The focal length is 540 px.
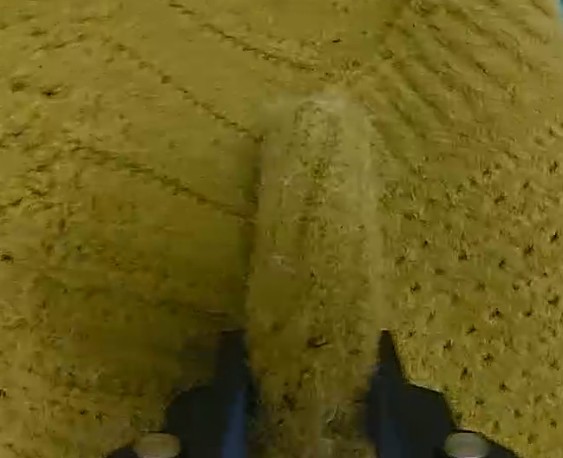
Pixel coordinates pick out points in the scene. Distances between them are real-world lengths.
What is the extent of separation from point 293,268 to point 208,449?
44 millimetres

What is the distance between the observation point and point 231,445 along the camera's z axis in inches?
3.32

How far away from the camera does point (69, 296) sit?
0.399ft

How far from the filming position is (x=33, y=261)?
12.1 cm

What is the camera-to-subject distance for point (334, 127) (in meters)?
0.12

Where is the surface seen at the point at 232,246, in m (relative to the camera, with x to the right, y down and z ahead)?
(-0.011, 0.004, 0.124)

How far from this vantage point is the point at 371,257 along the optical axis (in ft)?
0.37

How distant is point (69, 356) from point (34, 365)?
11mm

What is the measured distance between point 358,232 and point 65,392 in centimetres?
8.1

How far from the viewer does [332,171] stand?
11.4 centimetres

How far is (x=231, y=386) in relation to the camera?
0.309 ft

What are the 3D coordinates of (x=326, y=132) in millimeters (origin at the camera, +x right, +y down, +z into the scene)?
(10, -21, 117)

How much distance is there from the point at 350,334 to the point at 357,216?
0.082ft

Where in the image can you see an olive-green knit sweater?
(98, 99)

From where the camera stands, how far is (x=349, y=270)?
0.361ft
